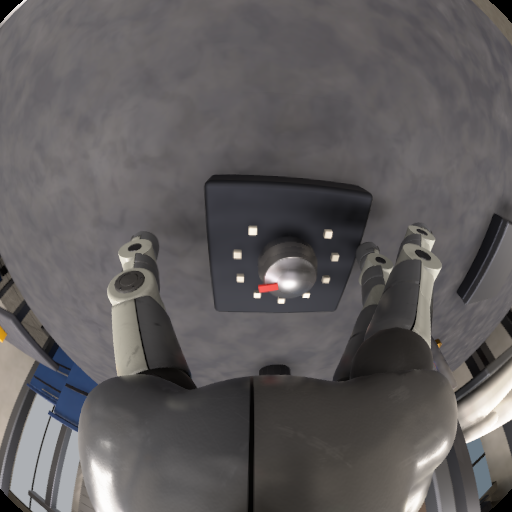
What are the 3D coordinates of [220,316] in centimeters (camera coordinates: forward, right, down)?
(25.0, -4.4, 7.5)

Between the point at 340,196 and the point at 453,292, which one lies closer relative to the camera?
the point at 340,196

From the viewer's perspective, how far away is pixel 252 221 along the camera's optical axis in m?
0.150

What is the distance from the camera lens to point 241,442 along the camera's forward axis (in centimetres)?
2.0

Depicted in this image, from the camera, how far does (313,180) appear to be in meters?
0.152

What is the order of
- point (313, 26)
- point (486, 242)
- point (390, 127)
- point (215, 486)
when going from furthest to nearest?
point (486, 242), point (390, 127), point (313, 26), point (215, 486)

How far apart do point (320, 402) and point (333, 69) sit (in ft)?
0.641

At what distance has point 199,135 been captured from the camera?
141mm

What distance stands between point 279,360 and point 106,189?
0.338 metres

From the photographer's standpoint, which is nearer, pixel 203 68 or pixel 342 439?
pixel 342 439

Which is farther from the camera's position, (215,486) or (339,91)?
(339,91)

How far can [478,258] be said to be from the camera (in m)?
0.201

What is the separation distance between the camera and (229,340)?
280mm

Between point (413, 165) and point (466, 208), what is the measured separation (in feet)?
0.413

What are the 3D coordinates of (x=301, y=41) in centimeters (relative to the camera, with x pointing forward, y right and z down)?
(9.6, 3.5, -16.5)

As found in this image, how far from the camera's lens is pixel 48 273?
214 mm

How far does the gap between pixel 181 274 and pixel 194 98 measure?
170 mm

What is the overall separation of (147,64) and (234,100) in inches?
3.33

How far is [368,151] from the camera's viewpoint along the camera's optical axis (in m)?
0.146

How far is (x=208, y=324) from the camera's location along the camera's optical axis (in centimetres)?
25.9

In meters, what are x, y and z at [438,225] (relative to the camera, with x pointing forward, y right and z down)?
(0.183, 0.221, -0.037)

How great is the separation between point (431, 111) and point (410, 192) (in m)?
0.091

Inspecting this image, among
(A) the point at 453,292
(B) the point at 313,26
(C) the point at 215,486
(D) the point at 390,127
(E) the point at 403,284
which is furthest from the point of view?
(A) the point at 453,292
